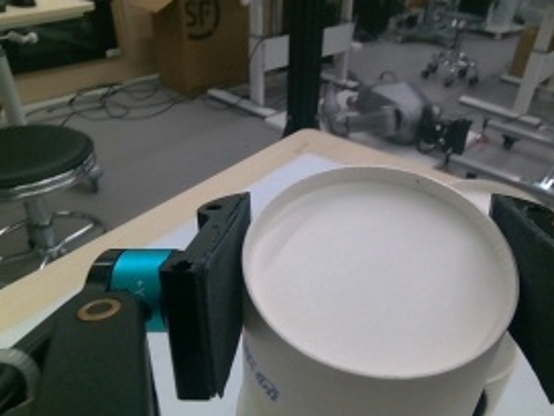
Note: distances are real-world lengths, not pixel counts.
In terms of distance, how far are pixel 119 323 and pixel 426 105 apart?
2165mm

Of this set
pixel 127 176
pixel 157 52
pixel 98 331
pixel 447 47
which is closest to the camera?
pixel 98 331

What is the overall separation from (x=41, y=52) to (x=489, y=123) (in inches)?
91.32

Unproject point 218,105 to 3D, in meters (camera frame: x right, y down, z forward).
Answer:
(-0.309, -0.563, 2.506)

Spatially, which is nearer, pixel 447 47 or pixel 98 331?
pixel 98 331

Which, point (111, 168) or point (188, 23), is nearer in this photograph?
point (111, 168)

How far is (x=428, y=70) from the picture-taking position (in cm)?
313.0

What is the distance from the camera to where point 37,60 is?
2356 millimetres

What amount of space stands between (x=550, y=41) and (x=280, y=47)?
1.520 m

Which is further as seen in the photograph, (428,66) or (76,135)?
(428,66)

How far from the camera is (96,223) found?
153.3cm

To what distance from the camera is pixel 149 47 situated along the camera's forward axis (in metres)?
2.716

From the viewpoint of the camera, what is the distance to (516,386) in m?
0.330

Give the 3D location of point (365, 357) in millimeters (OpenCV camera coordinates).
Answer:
(15, 25, 72)

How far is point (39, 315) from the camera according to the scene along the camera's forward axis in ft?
1.303

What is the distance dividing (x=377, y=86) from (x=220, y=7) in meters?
0.973

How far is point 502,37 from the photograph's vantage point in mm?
4006

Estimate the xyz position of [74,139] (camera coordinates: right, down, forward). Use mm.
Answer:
(-492, -166, 1155)

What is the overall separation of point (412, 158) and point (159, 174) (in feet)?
3.579

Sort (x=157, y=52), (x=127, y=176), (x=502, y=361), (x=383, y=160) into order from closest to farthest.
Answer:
(x=502, y=361), (x=383, y=160), (x=127, y=176), (x=157, y=52)

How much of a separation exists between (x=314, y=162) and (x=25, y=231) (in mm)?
1215

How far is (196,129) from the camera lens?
222.7 centimetres

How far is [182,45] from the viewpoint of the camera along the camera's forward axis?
2.415 metres
